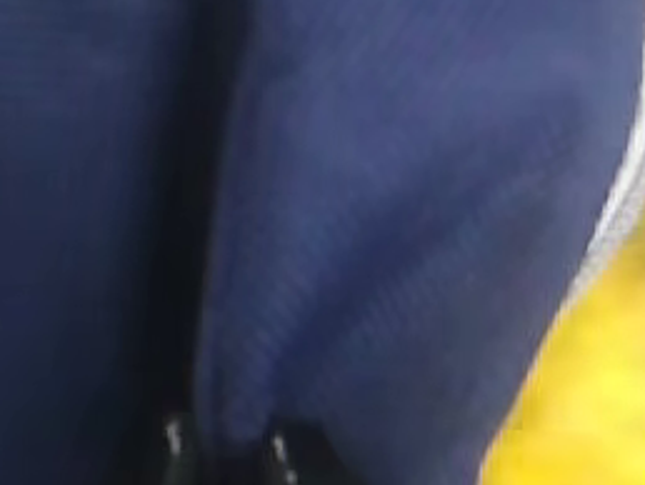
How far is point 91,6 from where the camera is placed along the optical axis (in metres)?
0.105

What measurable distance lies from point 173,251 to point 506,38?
1.41 inches

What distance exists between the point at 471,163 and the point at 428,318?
1.5 cm

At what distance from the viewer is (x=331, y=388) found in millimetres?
112

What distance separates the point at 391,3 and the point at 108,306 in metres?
0.037

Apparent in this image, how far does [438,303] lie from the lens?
0.115 m

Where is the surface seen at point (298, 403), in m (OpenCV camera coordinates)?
(-0.002, 0.014, 0.110)

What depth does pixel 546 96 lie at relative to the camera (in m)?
0.115

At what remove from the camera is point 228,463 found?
0.351ft

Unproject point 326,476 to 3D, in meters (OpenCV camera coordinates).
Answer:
(0.000, 0.019, 0.104)

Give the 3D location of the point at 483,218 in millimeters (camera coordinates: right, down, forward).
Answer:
(15, -2, 116)

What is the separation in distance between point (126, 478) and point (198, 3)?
0.136 ft

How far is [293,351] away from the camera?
0.354ft

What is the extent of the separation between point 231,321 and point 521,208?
0.031m

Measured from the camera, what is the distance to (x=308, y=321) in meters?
0.108

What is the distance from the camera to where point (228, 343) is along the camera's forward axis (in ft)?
0.345

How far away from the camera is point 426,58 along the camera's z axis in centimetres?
10.9
